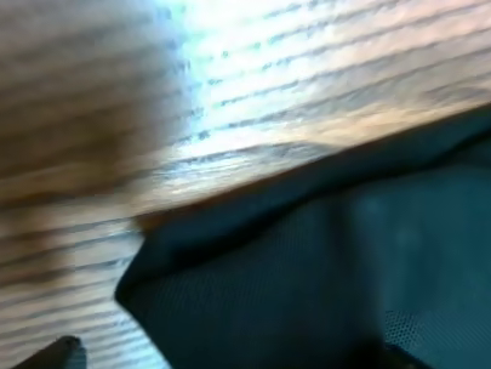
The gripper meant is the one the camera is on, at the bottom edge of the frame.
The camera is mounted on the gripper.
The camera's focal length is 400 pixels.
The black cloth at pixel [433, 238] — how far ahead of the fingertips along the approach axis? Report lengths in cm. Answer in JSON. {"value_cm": 3.6}
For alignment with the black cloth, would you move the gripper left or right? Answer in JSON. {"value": "right"}
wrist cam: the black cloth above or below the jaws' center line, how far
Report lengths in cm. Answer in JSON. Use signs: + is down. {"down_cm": -1.3}
